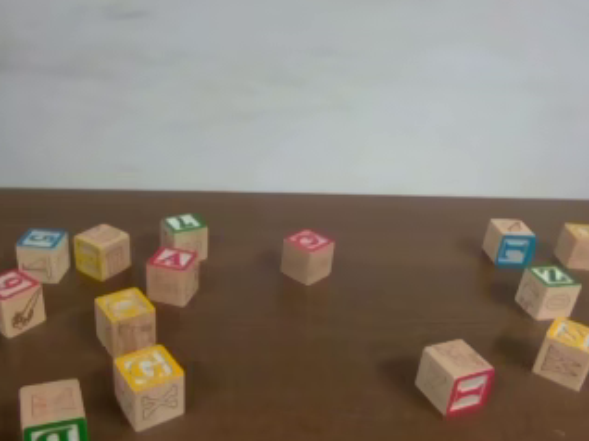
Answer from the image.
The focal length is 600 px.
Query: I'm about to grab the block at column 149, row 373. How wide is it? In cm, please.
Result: Around 4.1 centimetres.
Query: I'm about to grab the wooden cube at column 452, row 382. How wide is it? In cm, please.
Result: Around 4.8 centimetres.
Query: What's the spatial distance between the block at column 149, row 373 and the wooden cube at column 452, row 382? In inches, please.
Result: Around 6.8 inches.
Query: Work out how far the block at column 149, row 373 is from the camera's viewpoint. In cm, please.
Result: Around 33.0 centimetres.
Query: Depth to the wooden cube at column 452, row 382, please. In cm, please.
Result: Around 34.6 centimetres.
